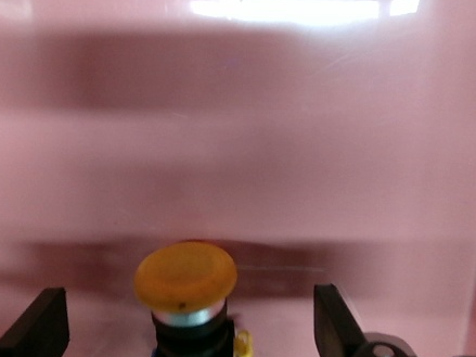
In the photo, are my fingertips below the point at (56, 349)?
no
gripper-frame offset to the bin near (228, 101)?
right by 1.4 cm / up by 7.7 cm / forward by 0.2 cm
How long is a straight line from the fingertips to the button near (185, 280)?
around 1.3 cm
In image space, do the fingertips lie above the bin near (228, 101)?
no
